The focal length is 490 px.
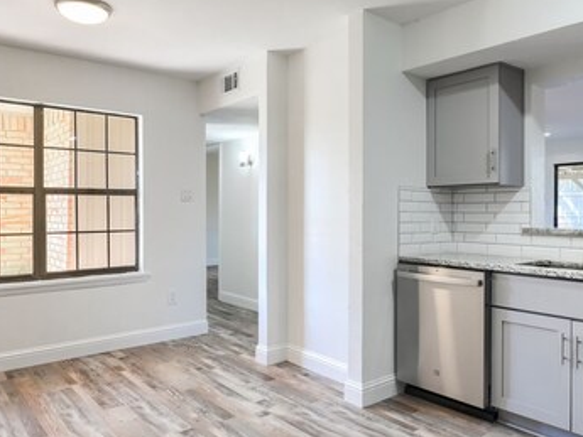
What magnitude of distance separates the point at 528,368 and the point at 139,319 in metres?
3.29

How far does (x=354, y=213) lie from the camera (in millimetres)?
3179

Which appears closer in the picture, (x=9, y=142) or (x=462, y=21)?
(x=462, y=21)

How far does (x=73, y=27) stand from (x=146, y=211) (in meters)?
1.70

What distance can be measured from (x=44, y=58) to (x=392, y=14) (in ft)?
9.20

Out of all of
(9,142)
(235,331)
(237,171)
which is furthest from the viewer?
(237,171)

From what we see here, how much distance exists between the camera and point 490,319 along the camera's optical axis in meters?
2.80

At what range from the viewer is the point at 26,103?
4.03 metres

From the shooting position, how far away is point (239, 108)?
453 cm

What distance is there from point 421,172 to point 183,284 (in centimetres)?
258

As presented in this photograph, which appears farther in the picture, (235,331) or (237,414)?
(235,331)

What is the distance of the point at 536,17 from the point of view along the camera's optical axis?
262cm

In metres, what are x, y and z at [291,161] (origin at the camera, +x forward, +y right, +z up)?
(3.98, 0.00, 0.47)

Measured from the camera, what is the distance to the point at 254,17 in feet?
10.7

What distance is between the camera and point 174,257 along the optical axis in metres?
4.75

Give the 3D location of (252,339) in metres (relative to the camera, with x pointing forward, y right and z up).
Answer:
(4.70, -0.37, -1.16)

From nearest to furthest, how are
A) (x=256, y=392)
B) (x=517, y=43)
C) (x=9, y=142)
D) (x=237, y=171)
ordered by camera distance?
(x=517, y=43), (x=256, y=392), (x=9, y=142), (x=237, y=171)

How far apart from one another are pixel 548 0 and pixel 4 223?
415cm

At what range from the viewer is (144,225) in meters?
4.57

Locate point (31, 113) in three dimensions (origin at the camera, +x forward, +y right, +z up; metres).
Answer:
(4.13, -2.16, 0.87)

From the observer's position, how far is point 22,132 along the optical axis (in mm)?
4101

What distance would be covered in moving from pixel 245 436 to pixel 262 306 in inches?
54.8
